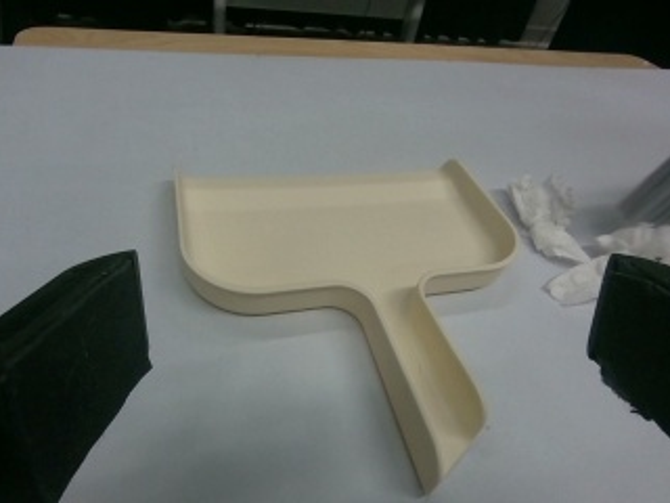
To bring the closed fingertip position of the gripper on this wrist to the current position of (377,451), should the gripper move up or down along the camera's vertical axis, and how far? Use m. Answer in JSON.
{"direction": "down", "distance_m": 0.066}

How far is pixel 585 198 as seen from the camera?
32.1cm

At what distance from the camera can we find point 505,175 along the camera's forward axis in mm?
325

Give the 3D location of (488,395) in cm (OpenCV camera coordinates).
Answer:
(6.5, 6.1, 19.2)

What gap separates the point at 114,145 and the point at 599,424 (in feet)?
0.96

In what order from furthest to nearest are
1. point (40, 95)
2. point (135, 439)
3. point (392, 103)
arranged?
point (392, 103), point (40, 95), point (135, 439)

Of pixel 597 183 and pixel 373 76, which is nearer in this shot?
pixel 597 183

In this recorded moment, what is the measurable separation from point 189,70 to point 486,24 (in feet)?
7.72

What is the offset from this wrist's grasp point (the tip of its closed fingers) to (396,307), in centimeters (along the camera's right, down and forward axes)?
(2.2, 1.9, 10.2)

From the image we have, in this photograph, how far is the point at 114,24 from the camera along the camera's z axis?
159.8cm

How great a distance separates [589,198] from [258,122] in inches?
9.39

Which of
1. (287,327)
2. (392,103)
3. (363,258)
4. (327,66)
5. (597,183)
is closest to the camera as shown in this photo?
(287,327)

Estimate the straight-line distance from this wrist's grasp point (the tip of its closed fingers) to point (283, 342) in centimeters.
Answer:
9.0

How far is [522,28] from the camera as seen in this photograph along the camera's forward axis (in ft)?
7.83

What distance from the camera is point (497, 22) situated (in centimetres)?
230.3

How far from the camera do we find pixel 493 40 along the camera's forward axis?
2382 mm

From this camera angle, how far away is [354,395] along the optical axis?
0.595 ft

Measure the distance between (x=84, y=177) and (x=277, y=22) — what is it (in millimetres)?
1716

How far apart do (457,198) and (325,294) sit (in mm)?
123

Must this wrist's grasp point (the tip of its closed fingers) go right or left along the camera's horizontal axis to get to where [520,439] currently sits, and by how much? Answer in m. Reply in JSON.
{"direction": "right", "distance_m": 0.066}

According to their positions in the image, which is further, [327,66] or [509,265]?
[327,66]

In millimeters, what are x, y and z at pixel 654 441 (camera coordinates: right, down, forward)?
(132, 79, 190)

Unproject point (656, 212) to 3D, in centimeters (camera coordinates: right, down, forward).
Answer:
(19.7, -2.4, 28.2)

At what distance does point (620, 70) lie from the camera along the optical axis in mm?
555

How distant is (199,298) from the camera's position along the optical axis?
0.20m

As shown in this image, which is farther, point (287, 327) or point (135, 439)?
point (287, 327)

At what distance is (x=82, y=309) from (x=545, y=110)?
446 millimetres
